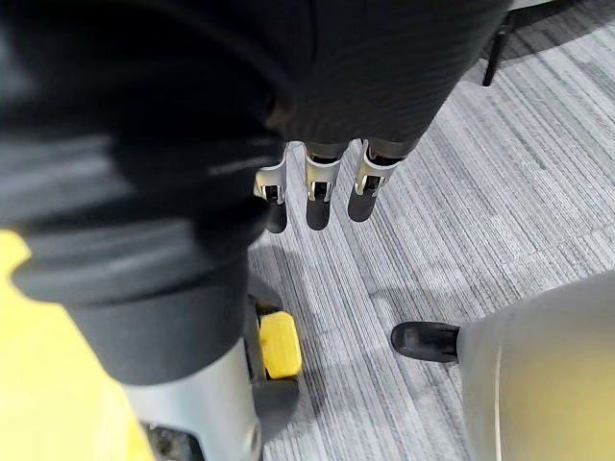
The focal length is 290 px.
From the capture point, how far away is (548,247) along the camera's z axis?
49.2 cm

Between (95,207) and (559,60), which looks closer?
(95,207)

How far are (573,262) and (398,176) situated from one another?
0.332 m

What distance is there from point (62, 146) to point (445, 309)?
572mm

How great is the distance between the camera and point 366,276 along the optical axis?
580mm

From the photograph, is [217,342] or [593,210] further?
[593,210]

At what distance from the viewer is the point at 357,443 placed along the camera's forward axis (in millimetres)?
496

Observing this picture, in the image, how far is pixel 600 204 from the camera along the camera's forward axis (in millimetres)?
484

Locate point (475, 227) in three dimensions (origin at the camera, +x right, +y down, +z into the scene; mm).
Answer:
(328, -30, 541)

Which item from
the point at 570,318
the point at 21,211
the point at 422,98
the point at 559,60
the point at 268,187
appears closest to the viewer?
the point at 21,211

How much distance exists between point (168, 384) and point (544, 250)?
62.0cm

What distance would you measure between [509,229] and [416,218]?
0.158 metres

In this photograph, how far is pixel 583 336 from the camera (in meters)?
0.190

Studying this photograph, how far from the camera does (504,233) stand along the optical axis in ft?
1.708

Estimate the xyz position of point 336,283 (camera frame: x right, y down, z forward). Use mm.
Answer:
(77, 83, 595)

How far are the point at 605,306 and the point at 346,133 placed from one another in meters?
0.229

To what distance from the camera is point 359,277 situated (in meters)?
0.584

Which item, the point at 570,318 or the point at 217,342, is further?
the point at 570,318

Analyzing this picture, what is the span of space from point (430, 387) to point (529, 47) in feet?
2.409

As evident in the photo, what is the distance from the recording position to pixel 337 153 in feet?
0.392

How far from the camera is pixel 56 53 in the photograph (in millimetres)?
37

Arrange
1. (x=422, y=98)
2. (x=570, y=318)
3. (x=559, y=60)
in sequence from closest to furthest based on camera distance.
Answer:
1. (x=422, y=98)
2. (x=570, y=318)
3. (x=559, y=60)

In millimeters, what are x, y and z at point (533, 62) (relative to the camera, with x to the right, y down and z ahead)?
(496, -383, 602)
